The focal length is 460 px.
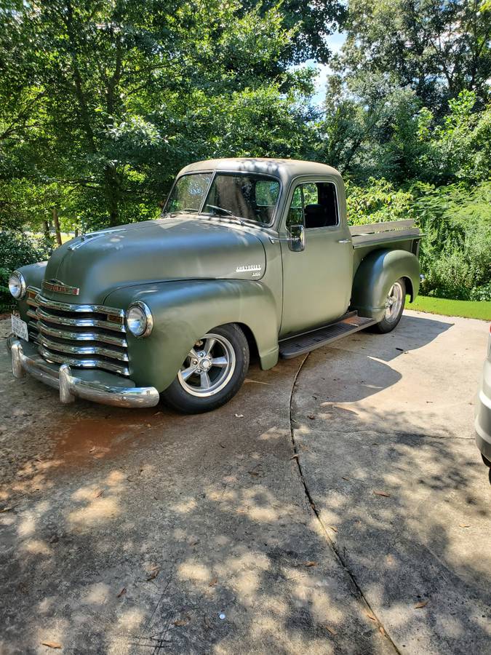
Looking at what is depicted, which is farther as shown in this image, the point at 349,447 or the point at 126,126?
the point at 126,126

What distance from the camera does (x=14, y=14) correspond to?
7.61 metres

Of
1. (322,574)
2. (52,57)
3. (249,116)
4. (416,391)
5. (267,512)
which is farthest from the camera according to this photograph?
(249,116)

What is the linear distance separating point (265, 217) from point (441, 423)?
2510 mm

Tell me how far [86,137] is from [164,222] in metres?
6.03

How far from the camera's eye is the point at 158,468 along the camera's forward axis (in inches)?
126

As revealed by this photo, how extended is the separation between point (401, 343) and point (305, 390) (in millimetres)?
2223

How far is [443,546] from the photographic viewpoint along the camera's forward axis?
2.52 metres

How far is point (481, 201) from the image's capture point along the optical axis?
10141mm

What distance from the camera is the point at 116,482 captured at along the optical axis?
3053 millimetres

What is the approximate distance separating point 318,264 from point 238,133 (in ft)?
21.5

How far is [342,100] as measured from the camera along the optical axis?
63.0 ft

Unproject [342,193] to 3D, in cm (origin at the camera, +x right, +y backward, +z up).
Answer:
(114, -542, 157)

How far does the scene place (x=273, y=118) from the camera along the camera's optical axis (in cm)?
1248

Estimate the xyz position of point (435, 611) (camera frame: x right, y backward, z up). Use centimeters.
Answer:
(87, -212, -130)

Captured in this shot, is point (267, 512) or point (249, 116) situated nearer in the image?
point (267, 512)

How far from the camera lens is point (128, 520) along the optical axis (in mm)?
2684

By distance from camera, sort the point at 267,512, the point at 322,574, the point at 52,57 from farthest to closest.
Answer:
the point at 52,57
the point at 267,512
the point at 322,574

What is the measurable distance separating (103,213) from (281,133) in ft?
18.0

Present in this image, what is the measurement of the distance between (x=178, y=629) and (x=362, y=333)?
5143mm

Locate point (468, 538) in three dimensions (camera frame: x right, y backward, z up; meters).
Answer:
(1.24, -2.59, -1.18)

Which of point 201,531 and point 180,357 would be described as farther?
point 180,357

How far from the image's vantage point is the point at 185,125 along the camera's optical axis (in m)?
9.34
